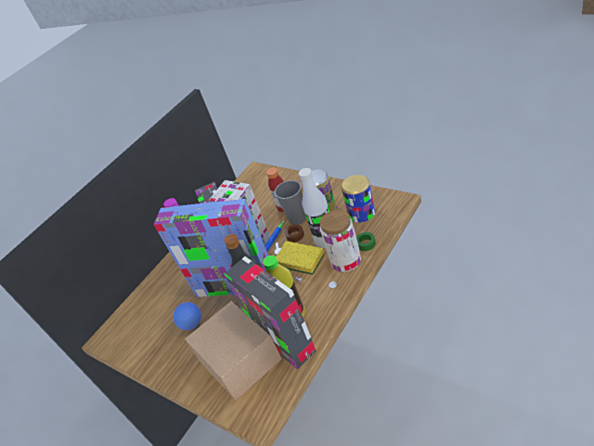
The ball at (187, 316) appears at a camera distance of 4.3 feet.
From the lens, the point at (92, 288) is about 5.0 feet away.
Measured point to point, the ball at (187, 316) and the sponge at (300, 257) are 1.0 feet apart.
The segment joining the point at (84, 263) and the box at (234, 349) has a length of 1.9 feet.
The scene depth at the sponge at (300, 257) is 4.6 feet.
